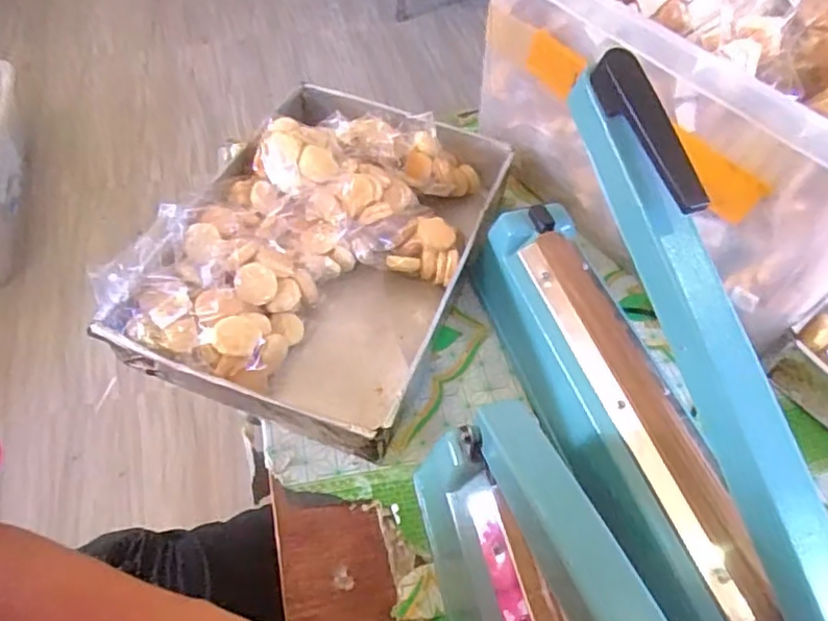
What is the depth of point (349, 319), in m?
0.52
